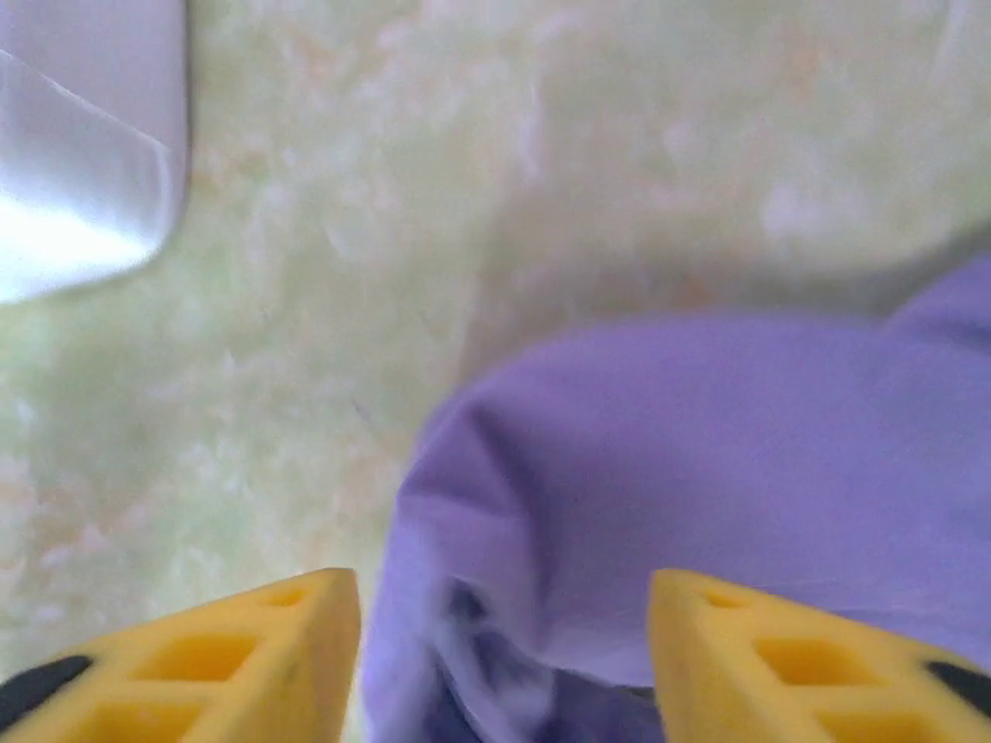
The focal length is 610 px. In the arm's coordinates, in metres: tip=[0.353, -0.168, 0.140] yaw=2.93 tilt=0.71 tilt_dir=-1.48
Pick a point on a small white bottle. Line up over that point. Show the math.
Small white bottle: pixel (95, 116)
Spot straight below the gripper: (585, 517)
Error right in the image: about -0.184 m
Error up in the image: about 0.150 m
Image right, in the arm's axes = (cos(yaw), sin(yaw)) = (cos(2.93), sin(2.93)) = (-0.978, 0.210)
Image up, in the arm's axes = (-sin(yaw), cos(yaw)) = (-0.210, -0.978)
Move = error right * image right + error up * image up = -0.184 * (-0.978, 0.210) + 0.150 * (-0.210, -0.978) = (0.148, -0.185) m
New position = tip + move = (0.353, -0.168) + (0.148, -0.185) = (0.501, -0.353) m
Distance to move = sqrt(0.148^2 + (-0.185)^2) = 0.237 m
Lined up before moving (within 0.02 m)? 0.237 >= 0.02, so no
